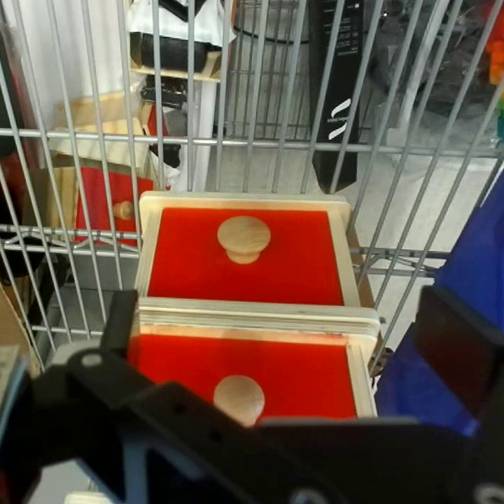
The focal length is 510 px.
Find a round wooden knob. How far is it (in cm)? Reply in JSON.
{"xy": [242, 233], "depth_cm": 32.1}
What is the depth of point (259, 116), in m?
1.04
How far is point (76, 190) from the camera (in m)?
0.61
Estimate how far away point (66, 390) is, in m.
0.12
